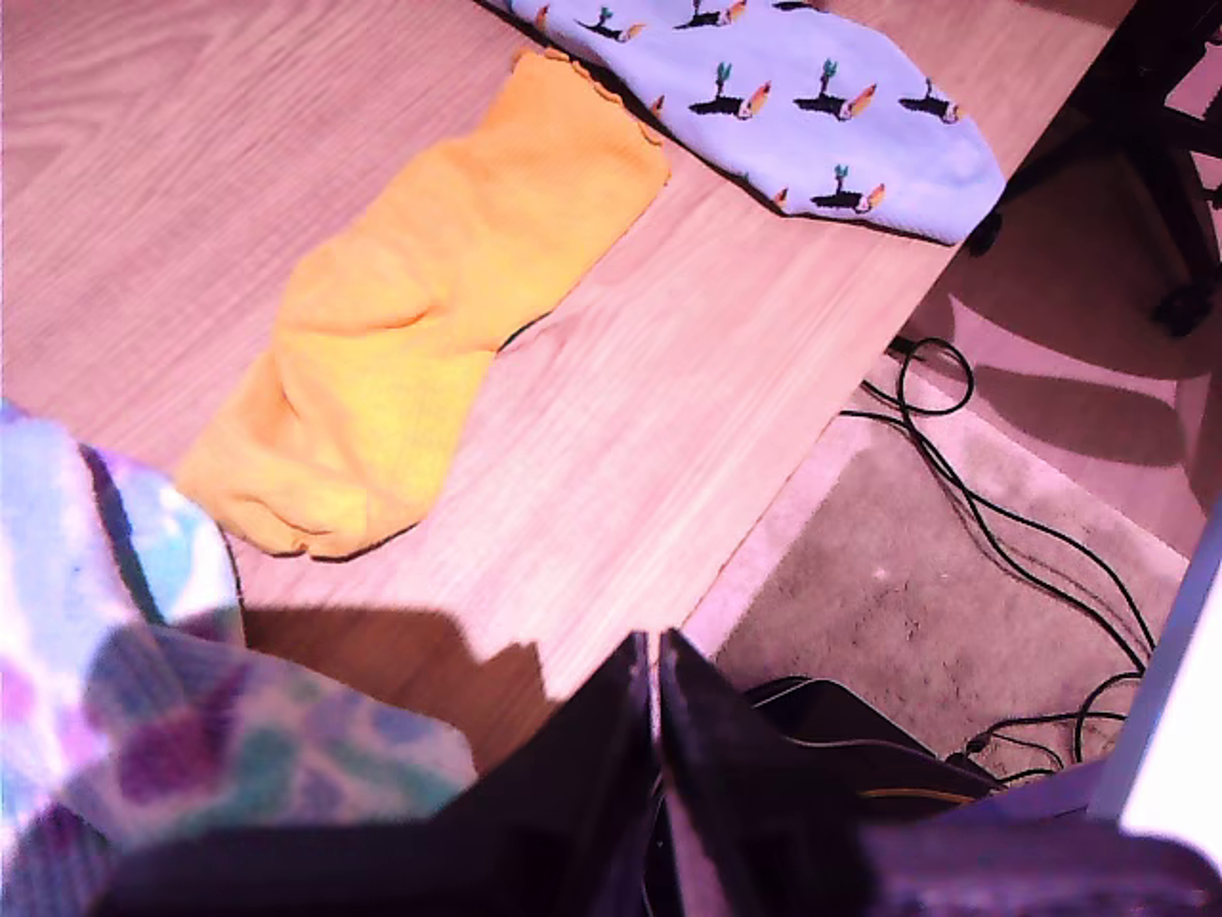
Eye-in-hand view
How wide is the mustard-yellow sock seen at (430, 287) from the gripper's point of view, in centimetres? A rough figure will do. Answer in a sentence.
A gripper closing on the mustard-yellow sock seen at (430, 287) needs an opening of about 7 centimeters.
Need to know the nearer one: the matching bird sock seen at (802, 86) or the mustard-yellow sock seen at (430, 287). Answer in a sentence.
Of the two, the matching bird sock seen at (802, 86) and the mustard-yellow sock seen at (430, 287), the one nearest the camera is the mustard-yellow sock.
